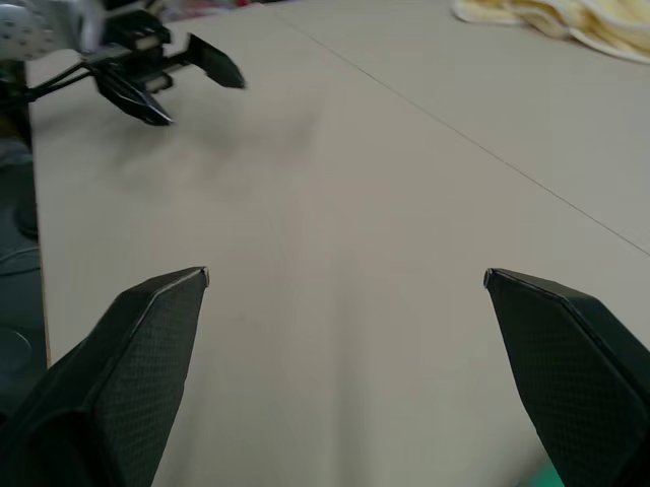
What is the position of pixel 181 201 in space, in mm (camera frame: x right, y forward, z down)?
(-125, 340, -32)

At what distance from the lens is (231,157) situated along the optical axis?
38.0 centimetres

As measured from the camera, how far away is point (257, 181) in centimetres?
35.5

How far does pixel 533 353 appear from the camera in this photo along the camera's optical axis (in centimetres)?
8.0

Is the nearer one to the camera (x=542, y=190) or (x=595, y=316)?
(x=595, y=316)

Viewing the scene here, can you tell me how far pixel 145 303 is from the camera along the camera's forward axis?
0.231ft

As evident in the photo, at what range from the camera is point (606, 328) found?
66 millimetres

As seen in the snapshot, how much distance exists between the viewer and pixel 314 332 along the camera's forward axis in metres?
0.249

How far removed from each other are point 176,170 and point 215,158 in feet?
0.125

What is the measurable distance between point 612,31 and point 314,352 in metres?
0.609

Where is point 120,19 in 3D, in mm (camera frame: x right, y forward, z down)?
(-169, 321, -179)

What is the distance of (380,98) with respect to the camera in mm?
455

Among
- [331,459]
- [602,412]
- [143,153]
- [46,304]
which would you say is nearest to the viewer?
[602,412]

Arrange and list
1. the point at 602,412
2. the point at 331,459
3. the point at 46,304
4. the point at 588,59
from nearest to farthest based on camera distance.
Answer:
the point at 602,412 → the point at 331,459 → the point at 46,304 → the point at 588,59

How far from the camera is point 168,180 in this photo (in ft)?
1.180

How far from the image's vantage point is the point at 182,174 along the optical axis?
1.197ft

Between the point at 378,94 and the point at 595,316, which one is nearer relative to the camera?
the point at 595,316

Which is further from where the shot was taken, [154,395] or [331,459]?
[331,459]

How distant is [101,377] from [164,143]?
15.13 inches

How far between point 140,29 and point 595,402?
0.381m

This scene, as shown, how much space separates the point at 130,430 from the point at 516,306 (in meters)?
0.079

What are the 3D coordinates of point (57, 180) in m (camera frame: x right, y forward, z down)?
(-0.251, 0.365, -0.055)

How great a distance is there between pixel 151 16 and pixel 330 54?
0.900 ft
